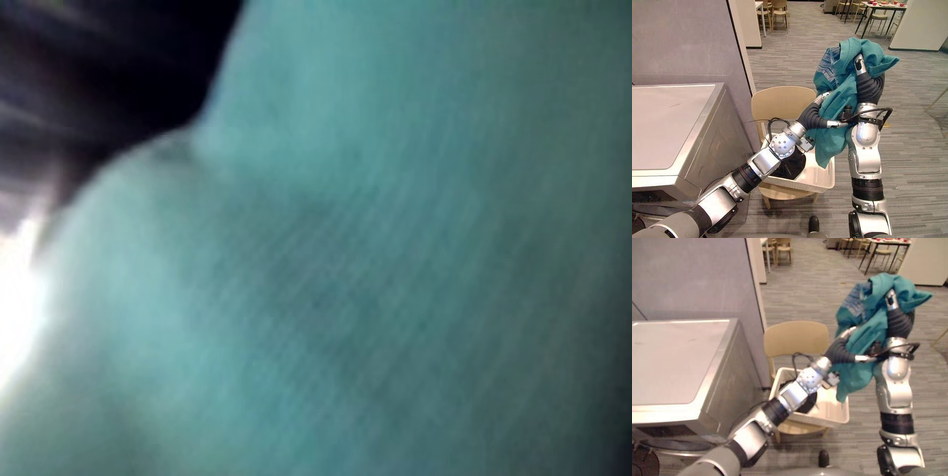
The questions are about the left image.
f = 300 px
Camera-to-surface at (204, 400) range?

approximately 37 mm

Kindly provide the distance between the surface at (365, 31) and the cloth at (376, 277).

approximately 34 mm

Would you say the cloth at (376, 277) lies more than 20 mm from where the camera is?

yes

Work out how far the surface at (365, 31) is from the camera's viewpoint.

approximately 42 mm

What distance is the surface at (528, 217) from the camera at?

approximately 45 mm

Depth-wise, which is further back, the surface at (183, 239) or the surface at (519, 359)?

the surface at (183, 239)

